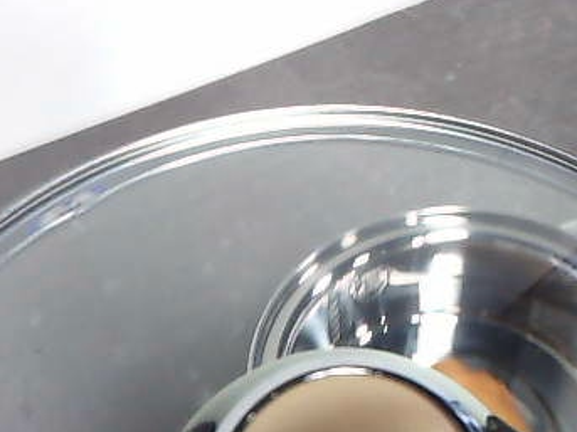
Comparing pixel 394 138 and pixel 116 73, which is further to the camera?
pixel 116 73

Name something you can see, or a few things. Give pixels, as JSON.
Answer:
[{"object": "glass lid", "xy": [103, 374]}]

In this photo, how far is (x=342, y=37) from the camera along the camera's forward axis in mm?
884

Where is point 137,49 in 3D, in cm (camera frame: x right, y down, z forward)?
(-14.5, -15.9, 77.4)

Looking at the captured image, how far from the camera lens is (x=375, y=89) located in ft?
2.661

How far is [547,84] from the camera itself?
786 mm

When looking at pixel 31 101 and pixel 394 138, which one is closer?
pixel 394 138

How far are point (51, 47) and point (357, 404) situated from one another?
67.9 centimetres

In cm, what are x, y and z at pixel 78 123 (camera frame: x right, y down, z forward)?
(-20.7, -9.0, 79.1)

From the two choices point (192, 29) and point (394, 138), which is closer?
point (394, 138)

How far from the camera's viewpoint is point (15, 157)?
77.7 centimetres

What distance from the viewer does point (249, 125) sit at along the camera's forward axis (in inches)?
9.02

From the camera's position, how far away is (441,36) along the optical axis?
2.853 feet

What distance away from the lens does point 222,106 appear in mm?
812

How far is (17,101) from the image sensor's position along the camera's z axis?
2.434 feet

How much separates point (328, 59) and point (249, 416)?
0.775 metres

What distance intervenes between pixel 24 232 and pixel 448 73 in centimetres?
67.5

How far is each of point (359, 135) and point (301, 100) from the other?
0.582 metres
